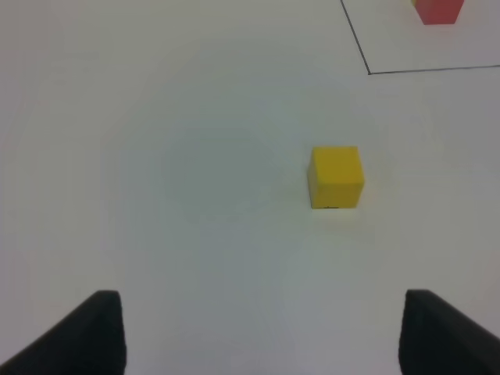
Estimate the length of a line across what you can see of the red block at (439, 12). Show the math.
Physical span ≈ 4.5 cm
Edge pixels: (418, 12), (458, 12)
Apparent span = 458 - 418 = 40 px
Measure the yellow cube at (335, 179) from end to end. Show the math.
Physical span ≈ 5.1 cm
Edge pixels: (335, 147), (335, 207)
Apparent span = 207 - 147 = 60 px
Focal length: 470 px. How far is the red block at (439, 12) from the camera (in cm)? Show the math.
Depth = focal length · physical span / apparent span = 470 · 4.5 / 40 = 52.9 cm
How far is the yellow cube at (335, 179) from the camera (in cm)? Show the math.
Depth = focal length · physical span / apparent span = 470 · 5.1 / 60 = 40.0 cm
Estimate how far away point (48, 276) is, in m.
0.37
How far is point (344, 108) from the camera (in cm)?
48.1
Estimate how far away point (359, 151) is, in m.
0.45
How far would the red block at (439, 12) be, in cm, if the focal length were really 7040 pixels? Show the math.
Depth = focal length · physical span / apparent span = 7040 · 4.5 / 40 = 792.0 cm
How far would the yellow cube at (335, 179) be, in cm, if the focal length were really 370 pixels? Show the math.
Depth = focal length · physical span / apparent span = 370 · 5.1 / 60 = 31.4 cm
